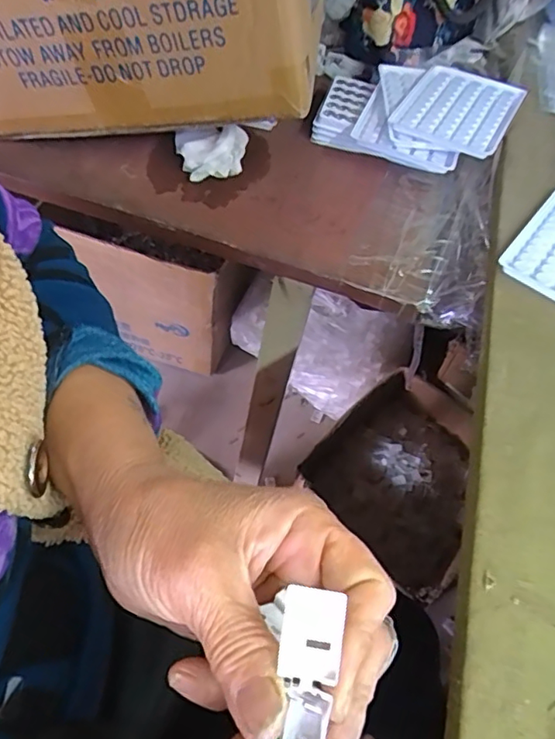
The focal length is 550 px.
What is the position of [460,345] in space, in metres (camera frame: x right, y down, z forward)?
(0.333, -0.044, 1.003)

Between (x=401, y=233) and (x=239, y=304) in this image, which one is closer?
(x=401, y=233)

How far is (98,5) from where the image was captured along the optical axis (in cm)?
35.7

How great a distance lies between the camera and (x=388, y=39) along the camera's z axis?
54.6cm

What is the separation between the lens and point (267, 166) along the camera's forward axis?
1.571ft

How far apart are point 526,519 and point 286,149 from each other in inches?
14.90

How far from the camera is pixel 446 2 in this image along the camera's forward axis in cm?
57.3

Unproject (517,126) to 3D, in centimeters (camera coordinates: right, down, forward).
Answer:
(21.6, -21.8, 49.9)

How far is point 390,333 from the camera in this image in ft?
3.58

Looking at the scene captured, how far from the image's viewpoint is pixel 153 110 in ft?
1.36

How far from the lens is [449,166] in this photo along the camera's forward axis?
18.85 inches

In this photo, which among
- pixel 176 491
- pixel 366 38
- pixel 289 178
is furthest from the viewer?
pixel 366 38

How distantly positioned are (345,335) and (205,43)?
2.445ft

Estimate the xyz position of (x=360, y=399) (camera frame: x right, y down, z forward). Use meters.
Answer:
(0.171, 0.062, 1.133)

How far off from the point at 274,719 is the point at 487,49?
2.322 ft

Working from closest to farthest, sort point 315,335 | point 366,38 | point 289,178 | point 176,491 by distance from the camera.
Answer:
point 176,491 < point 289,178 < point 366,38 < point 315,335

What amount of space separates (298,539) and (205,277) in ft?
2.64

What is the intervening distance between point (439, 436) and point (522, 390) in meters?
0.83

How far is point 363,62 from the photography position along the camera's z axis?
580 millimetres

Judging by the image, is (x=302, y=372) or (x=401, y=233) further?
(x=302, y=372)

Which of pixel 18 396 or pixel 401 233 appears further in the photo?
pixel 401 233

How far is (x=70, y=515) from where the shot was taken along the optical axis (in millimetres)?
307

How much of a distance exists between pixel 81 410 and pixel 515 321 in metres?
0.27
